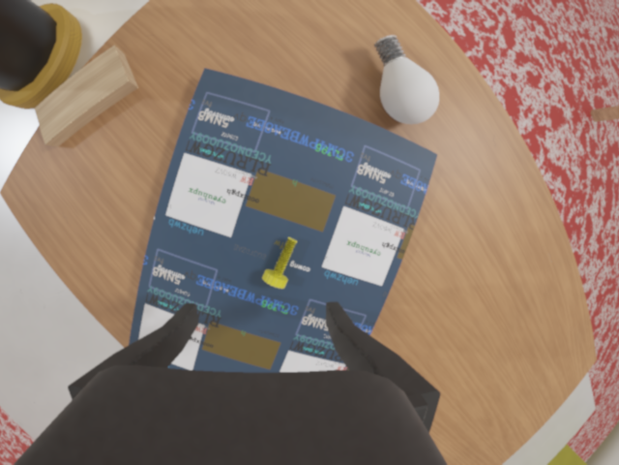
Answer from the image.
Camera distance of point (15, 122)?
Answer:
15.3 centimeters
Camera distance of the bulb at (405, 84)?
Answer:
15.5 centimeters
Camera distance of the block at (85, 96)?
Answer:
14.7 centimeters
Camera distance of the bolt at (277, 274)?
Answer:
17.4 centimeters
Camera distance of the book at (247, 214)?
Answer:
17.6 centimeters
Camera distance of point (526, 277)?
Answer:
22.9 centimeters
